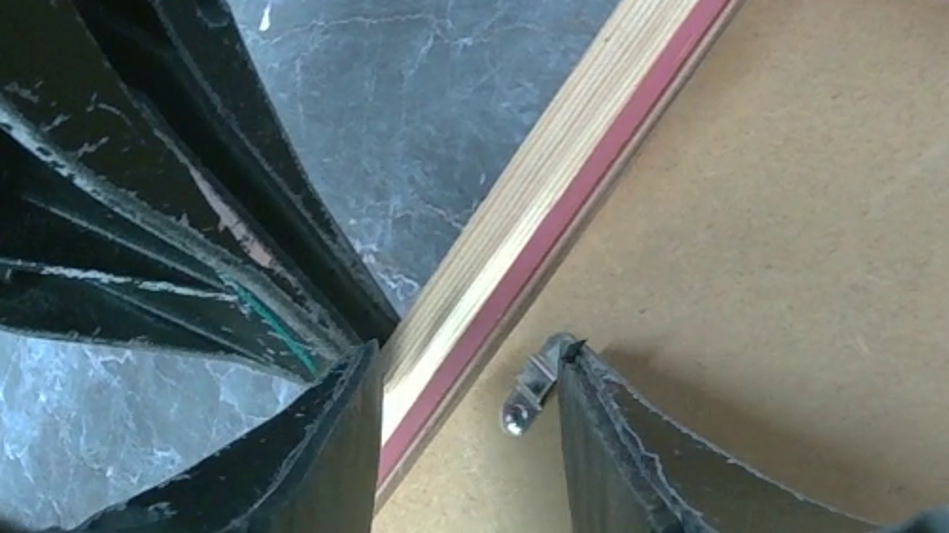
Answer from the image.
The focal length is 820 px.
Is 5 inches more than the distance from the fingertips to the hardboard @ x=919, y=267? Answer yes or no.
yes
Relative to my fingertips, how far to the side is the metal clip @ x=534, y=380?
Probably 0.5 inches right.
